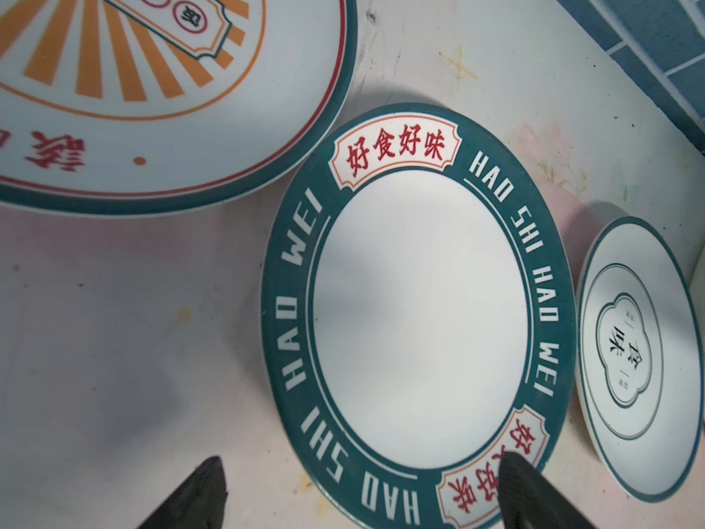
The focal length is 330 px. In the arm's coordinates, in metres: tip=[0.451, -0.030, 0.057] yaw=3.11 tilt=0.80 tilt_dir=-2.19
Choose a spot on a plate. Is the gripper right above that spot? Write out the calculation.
Plate: pixel (418, 294)
Spot straight below the gripper: (318, 427)
Gap right in the image ≈ 0.053 m
Gap up in the image ≈ 0.049 m
Image right, in the arm's axes = (cos(yaw), sin(yaw)) = (cos(3.11), sin(3.11)) = (-1.000, 0.032)
Image up, in the arm's axes = (-sin(yaw), cos(yaw)) = (-0.032, -1.000)
Move = gap right × image right + gap up × image up = 0.053 × (-1.000, 0.032) + 0.049 × (-0.032, -1.000) = (-0.055, -0.047) m
Goal = tip + move = (0.451, -0.030) + (-0.055, -0.047) = (0.396, -0.077) m
Length of the move = √((-0.055)² + (-0.047)²) = 0.072 m
Lined up (within 0.02 m)? 0.072 ≥ 0.02, so no
